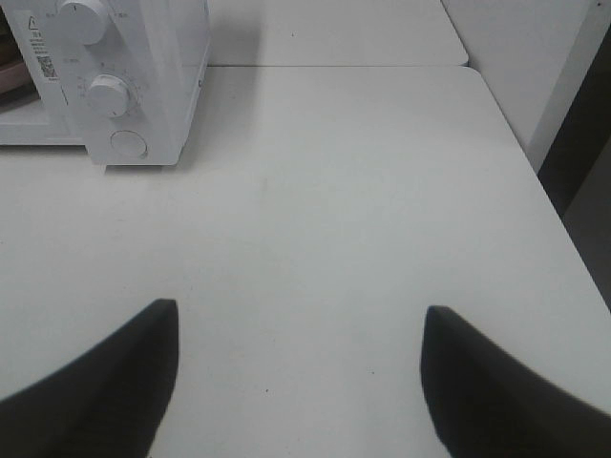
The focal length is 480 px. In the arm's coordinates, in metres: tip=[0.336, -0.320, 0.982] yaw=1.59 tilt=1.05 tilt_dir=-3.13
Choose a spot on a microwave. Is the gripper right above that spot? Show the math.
Microwave: at (163, 87)
Going straight down, the gripper lands: below the image
Error right in the image: about -0.129 m
Error up in the image: about 0.342 m
Image right, in the arm's axes = (cos(yaw), sin(yaw)) = (cos(1.59), sin(1.59)) = (-0.019, 1.000)
Image up, in the arm's axes = (-sin(yaw), cos(yaw)) = (-1.000, -0.019)
Move = error right * image right + error up * image up = -0.129 * (-0.019, 1.000) + 0.342 * (-1.000, -0.019) = (-0.340, -0.135) m
Goal = tip + move = (0.336, -0.320) + (-0.340, -0.135) = (-0.004, -0.455) m
Distance to move = sqrt((-0.340)^2 + (-0.135)^2) = 0.366 m
Lined up (within 0.02 m)? 0.366 >= 0.02, so no
